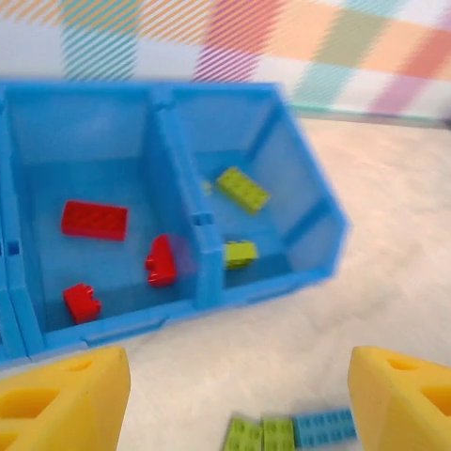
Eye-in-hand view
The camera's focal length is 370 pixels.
Prompt: Which way, leftward or rightward in the camera's view, must the small green brick located at x=236, y=185 be slid to knock into the red lego located at x=87, y=220?
Response: leftward

Prompt: If the camera were rotated 180 degrees about its viewing axis, would the red lego located at x=87, y=220 appear to the left of the gripper?
Response: no

